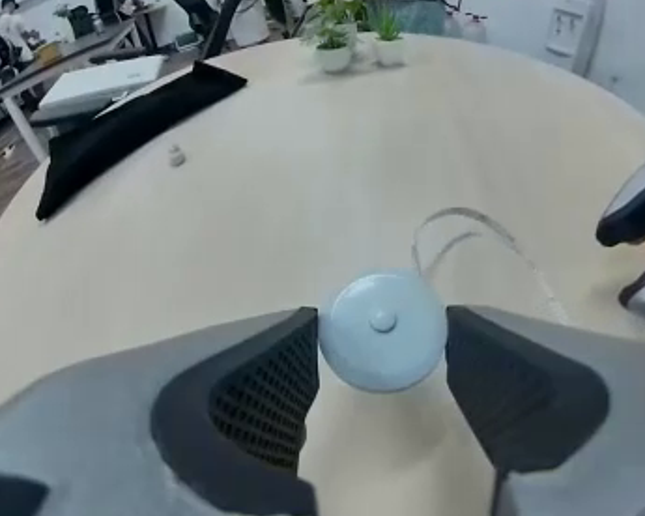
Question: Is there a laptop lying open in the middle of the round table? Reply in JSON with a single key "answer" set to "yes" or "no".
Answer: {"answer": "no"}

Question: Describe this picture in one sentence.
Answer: A gripper with grey and black jaws holds a round pale-blue tape measure over a light wooden table, with a black cloth-like item and small potted plants further back.

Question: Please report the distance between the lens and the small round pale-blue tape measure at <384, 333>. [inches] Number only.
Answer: 5

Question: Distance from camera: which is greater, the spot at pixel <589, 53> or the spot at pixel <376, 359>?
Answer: spot at pixel <589, 53>

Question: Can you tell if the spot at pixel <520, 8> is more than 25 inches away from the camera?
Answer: Yep

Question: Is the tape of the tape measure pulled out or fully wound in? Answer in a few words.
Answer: Partly pulled out

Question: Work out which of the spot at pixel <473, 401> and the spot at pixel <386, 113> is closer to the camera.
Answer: spot at pixel <473, 401>

